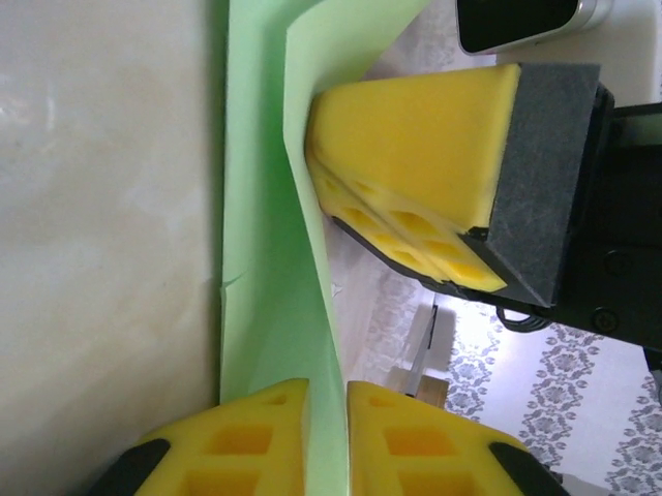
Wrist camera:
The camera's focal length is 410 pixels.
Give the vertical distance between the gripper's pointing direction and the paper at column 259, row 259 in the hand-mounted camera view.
0.033 metres up
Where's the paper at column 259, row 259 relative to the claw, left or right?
left
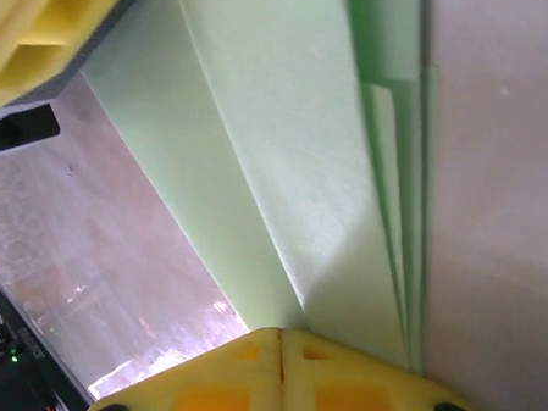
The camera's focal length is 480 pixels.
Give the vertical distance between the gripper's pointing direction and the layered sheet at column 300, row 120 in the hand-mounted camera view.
0.048 metres up
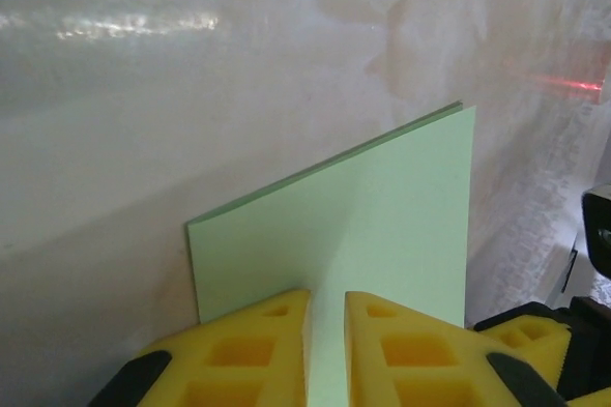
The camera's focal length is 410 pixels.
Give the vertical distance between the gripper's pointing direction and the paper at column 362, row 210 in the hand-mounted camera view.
0.016 metres up
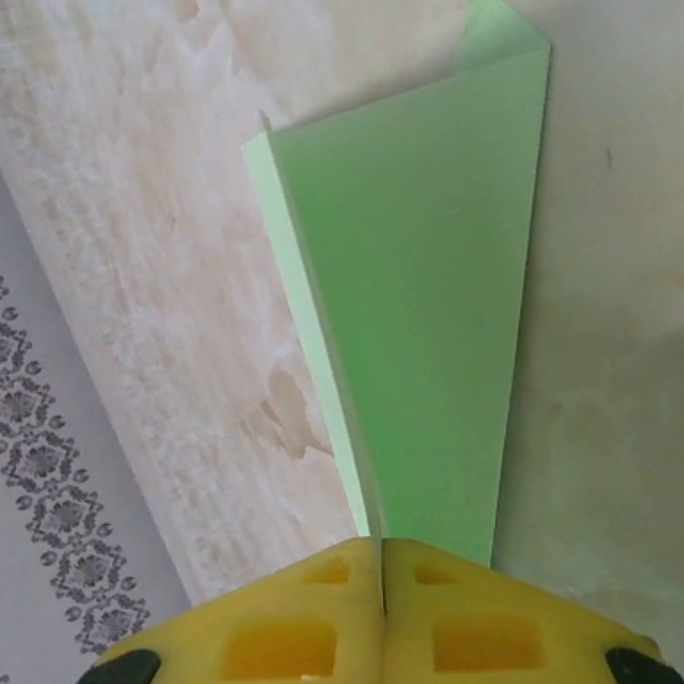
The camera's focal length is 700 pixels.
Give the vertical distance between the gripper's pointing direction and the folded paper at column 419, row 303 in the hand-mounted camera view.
0.030 metres up
